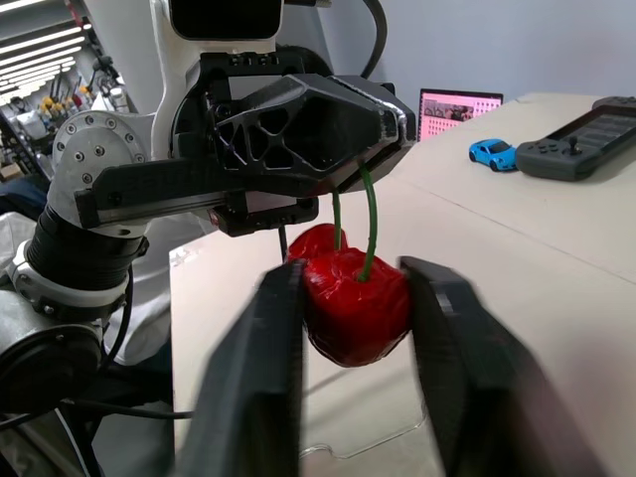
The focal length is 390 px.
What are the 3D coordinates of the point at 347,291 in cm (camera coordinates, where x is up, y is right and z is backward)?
(-1.1, 0.6, -8.5)

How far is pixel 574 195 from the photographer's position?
0.452 m

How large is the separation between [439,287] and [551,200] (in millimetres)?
462

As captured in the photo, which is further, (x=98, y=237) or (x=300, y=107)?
(x=98, y=237)

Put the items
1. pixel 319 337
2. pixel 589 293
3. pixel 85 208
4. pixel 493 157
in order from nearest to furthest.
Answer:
1. pixel 319 337
2. pixel 85 208
3. pixel 589 293
4. pixel 493 157

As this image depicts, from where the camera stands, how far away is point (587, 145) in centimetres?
47.1

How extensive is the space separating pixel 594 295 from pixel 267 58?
323mm

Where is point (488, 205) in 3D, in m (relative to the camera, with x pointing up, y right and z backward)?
(0.046, 0.213, -0.489)

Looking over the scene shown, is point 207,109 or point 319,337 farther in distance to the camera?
point 207,109

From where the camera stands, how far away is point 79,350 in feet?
0.833

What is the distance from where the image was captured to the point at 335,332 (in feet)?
0.274

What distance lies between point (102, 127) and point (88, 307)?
4.78 inches

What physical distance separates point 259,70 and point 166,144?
0.150 ft

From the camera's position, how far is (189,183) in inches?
5.03

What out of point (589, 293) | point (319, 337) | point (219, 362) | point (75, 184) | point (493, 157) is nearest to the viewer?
point (219, 362)

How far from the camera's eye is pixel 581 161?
444 millimetres

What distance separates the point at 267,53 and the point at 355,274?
0.103m

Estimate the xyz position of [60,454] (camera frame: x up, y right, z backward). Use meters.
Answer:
(-0.519, -0.635, -0.934)

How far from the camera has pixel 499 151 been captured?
554mm

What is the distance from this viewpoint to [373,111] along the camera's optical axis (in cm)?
7.2

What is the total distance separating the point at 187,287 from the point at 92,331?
0.873 feet

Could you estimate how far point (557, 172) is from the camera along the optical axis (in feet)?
1.516

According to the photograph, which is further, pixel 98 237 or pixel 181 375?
pixel 181 375
